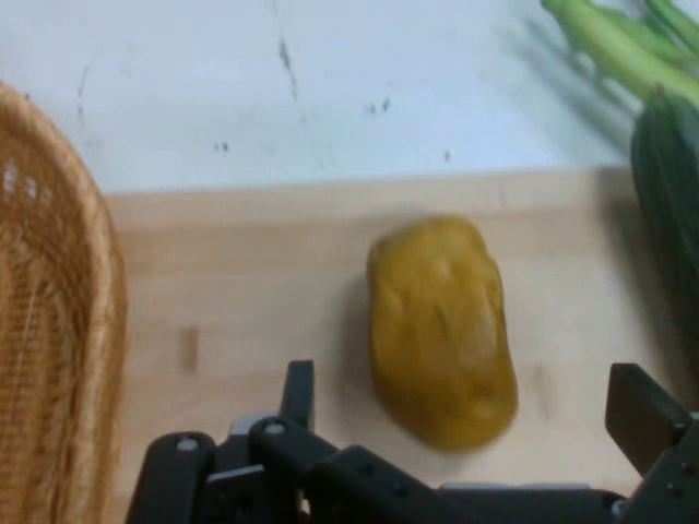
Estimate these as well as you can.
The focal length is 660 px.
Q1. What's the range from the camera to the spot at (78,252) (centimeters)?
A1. around 27.0 centimeters

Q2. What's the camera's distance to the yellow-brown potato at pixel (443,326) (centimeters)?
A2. around 23.7 centimeters

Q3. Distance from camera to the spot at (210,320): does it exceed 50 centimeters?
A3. no

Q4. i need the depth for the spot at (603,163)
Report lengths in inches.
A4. around 13.3 inches

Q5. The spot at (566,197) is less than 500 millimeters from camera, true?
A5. yes

